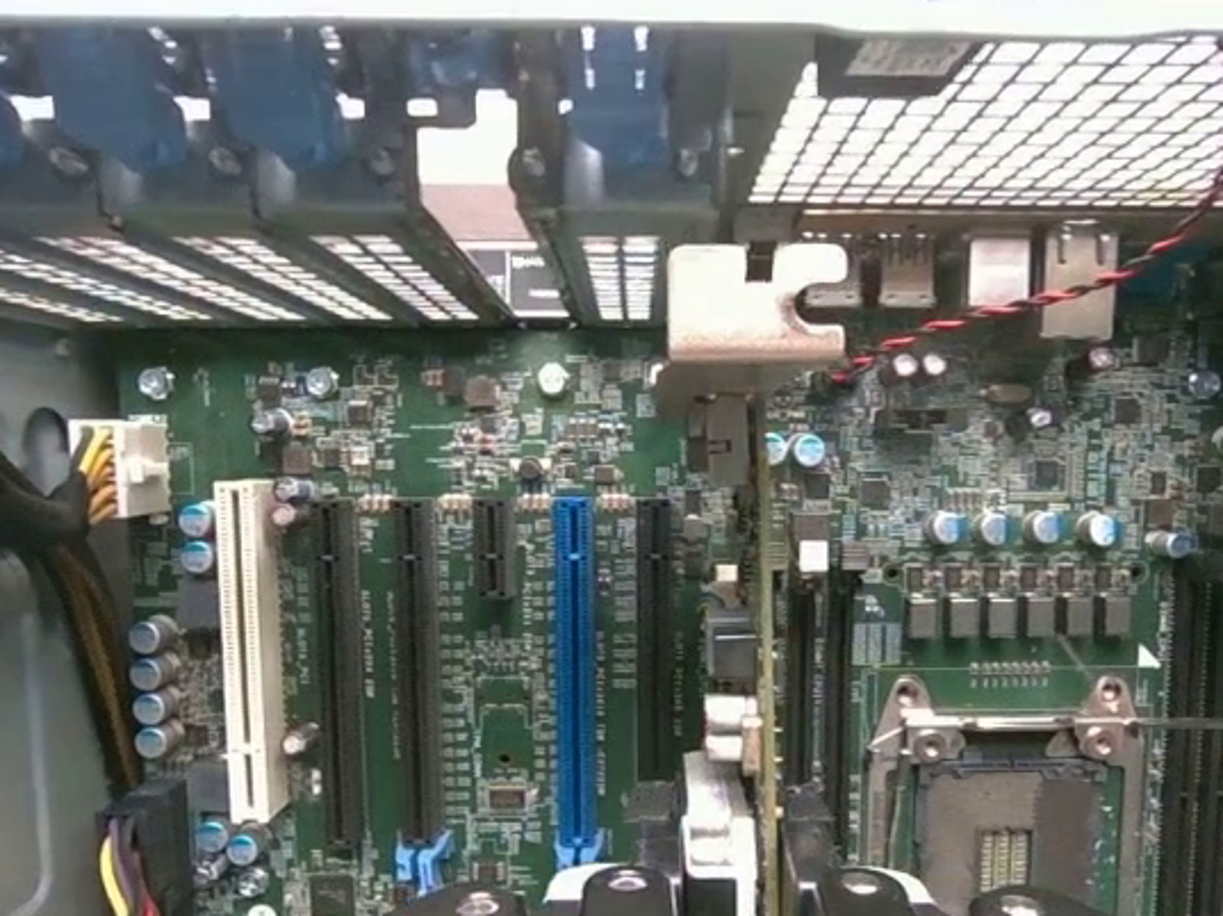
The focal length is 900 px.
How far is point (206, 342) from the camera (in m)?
0.23
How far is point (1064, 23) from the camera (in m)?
0.08
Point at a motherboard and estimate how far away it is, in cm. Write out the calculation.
Pixel: (447, 584)
Endpoints: (135, 666), (1195, 612)
Size in the image = sqrt((1195 - 135)**2 + (666 - 612)**2) = 1061 px
Real size ~ 27.5 cm
Depth = focal length * real size / size in the image = 900 * 27.5 / 1061 = 23.3 cm
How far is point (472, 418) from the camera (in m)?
0.23
